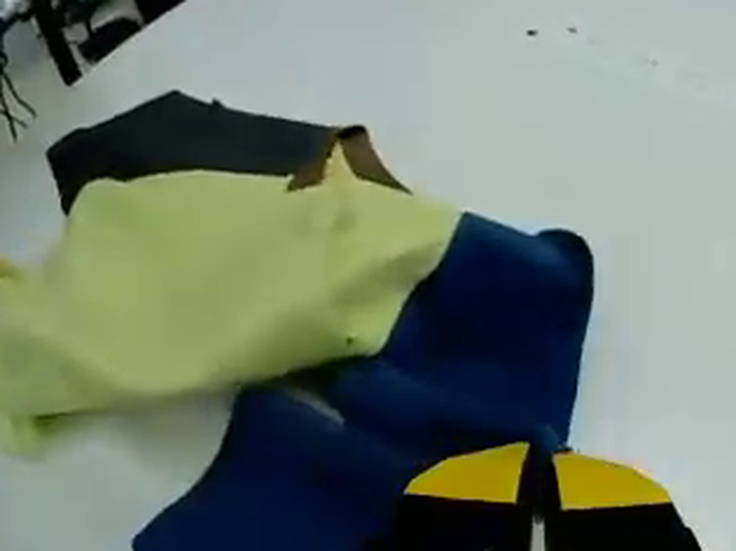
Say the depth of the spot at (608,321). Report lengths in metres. The depth is 0.199 metres.
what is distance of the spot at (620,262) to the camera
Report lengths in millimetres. 213 millimetres.
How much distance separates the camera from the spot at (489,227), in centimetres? Its depth is about 18.3 centimetres.
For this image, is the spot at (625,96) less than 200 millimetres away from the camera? No
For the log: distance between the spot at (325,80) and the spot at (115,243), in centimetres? They're about 19.3 centimetres apart.
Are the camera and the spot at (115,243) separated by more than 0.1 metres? Yes
